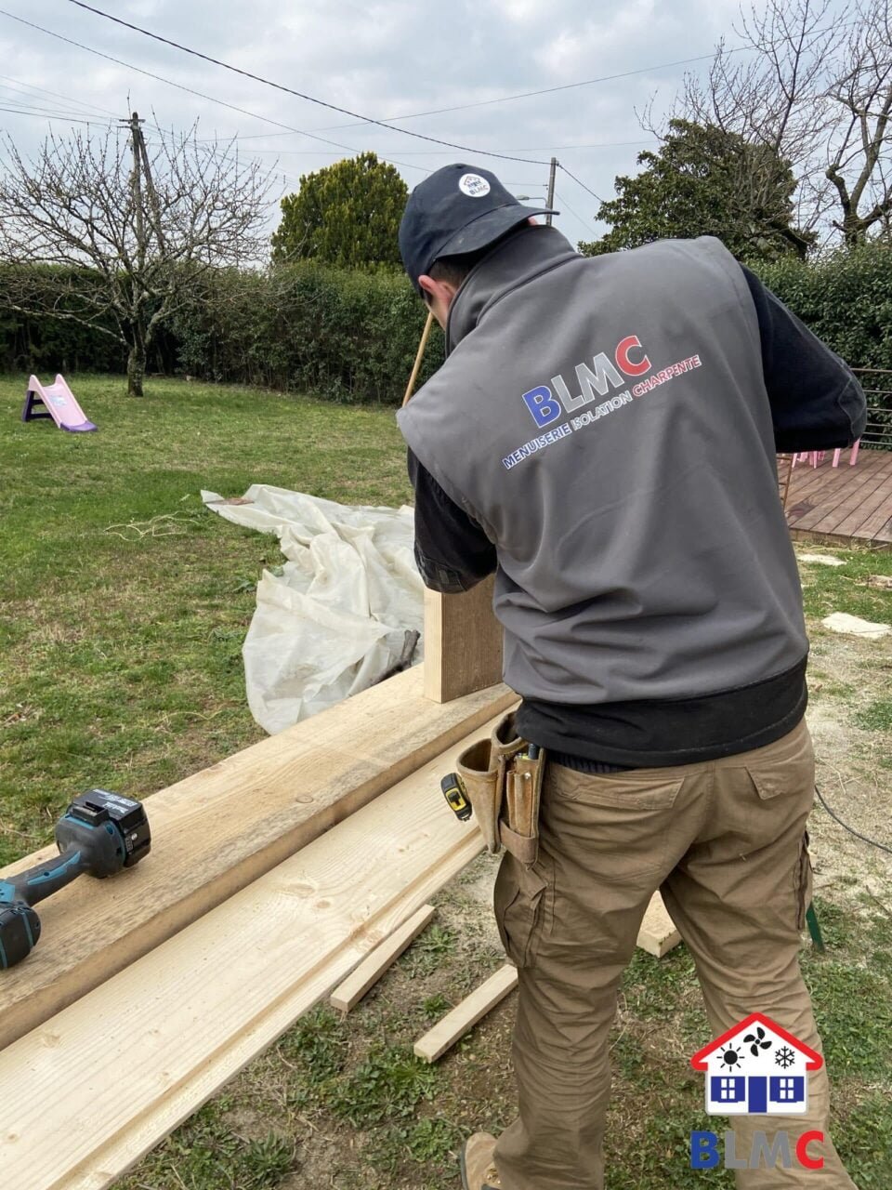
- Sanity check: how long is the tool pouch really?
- roughly 0.24 meters
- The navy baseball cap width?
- roughly 0.19 meters
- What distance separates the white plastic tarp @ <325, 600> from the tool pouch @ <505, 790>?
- roughly 3.08 meters
